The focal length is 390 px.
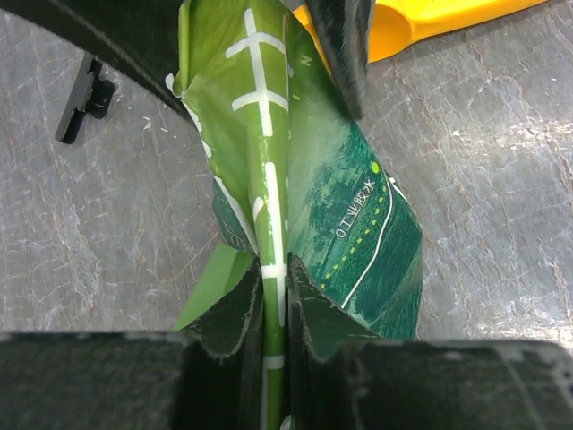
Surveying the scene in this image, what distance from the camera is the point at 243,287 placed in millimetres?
110

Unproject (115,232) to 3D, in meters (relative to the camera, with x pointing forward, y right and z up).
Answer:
(0.340, -0.152, -0.016)

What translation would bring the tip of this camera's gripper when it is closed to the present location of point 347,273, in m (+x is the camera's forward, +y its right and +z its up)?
(0.005, 0.027, -0.004)

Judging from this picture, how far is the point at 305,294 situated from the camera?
10.5cm

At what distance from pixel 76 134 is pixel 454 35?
1.087ft

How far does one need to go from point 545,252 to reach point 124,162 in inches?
13.06

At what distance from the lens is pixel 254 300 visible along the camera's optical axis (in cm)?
10.1

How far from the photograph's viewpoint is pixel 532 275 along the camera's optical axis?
0.805 ft

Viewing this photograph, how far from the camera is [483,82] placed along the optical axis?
26.2 centimetres

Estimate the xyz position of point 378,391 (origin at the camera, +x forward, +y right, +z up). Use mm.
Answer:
(32, 8, -14)

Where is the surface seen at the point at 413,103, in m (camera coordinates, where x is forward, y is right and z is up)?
(0.274, 0.090, 0.079)

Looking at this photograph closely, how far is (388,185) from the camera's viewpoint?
17.1 centimetres

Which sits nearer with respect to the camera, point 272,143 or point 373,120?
point 272,143

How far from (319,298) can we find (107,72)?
13.55 inches

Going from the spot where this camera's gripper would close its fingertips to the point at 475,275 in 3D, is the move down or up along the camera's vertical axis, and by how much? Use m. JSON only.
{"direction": "down", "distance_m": 0.021}

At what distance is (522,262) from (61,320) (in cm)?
37.9

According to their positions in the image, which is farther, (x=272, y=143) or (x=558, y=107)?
(x=558, y=107)

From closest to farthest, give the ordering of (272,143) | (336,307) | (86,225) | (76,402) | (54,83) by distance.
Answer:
(76,402) → (336,307) → (272,143) → (86,225) → (54,83)

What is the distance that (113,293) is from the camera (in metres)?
0.336

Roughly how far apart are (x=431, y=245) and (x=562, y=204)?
8.3cm

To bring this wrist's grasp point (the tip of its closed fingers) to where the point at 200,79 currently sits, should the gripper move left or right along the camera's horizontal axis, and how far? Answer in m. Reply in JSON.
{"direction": "left", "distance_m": 0.025}

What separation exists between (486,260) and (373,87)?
0.143m

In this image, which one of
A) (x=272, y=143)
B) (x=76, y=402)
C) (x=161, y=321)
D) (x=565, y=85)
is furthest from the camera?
(x=161, y=321)

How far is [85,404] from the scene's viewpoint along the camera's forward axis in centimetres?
3.1

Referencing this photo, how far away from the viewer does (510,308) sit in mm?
248

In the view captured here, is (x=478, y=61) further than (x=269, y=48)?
Yes

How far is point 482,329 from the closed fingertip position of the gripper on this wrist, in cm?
17.5
